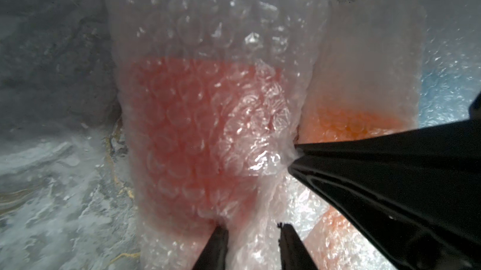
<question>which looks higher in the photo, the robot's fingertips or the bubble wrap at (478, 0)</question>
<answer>the bubble wrap at (478, 0)</answer>
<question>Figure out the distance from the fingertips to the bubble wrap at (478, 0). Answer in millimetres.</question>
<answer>261</answer>
